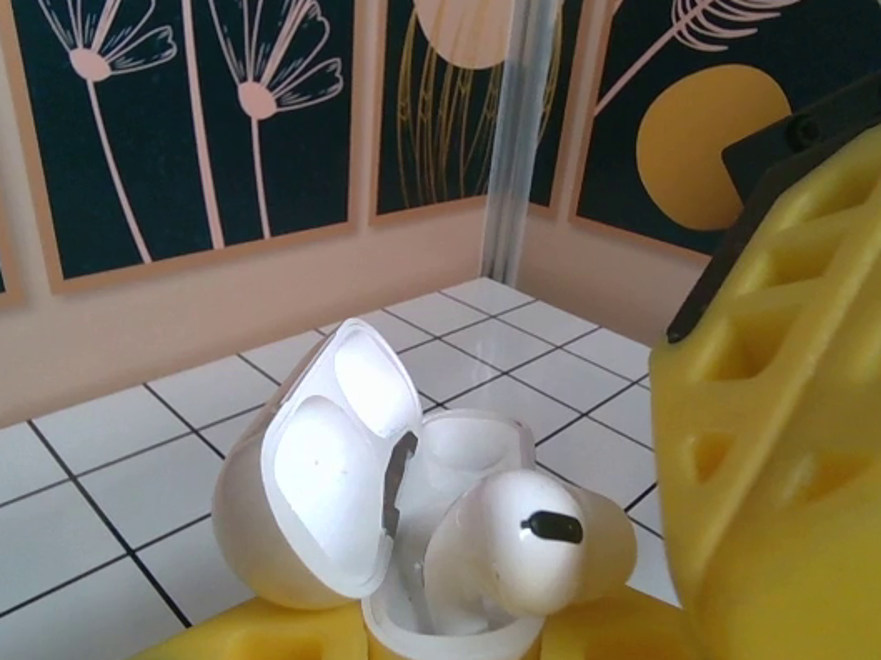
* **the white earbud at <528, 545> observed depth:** 7 cm
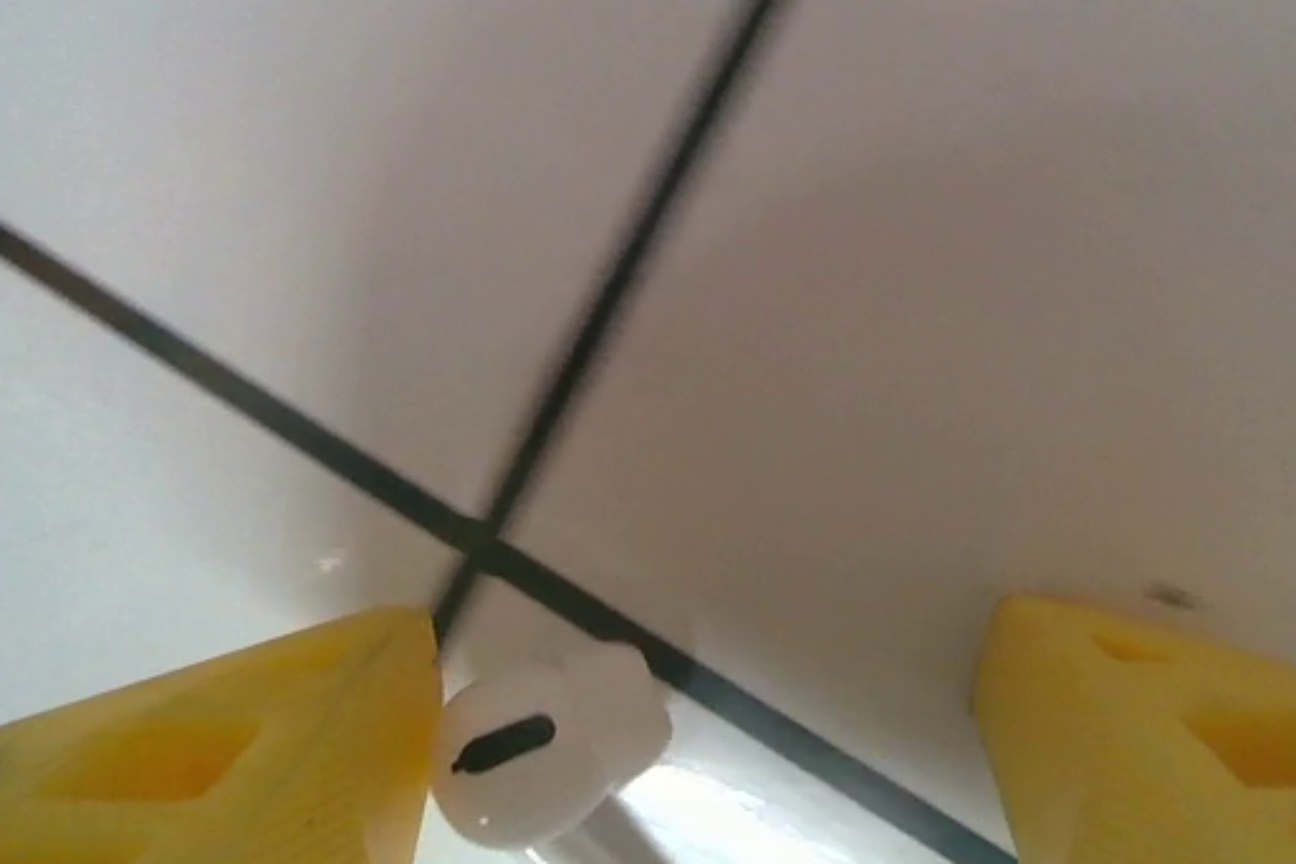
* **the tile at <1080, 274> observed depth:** 9 cm
